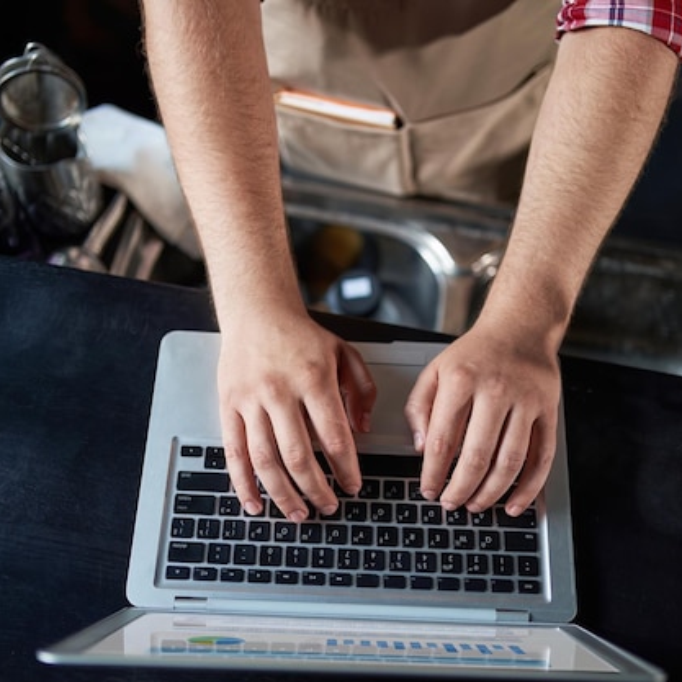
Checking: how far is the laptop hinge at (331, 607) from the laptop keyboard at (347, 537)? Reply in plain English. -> About 53 mm.
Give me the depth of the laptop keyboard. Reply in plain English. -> I'd estimate 971 mm.
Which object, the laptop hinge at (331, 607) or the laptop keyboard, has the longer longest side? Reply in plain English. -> Probably the laptop keyboard.
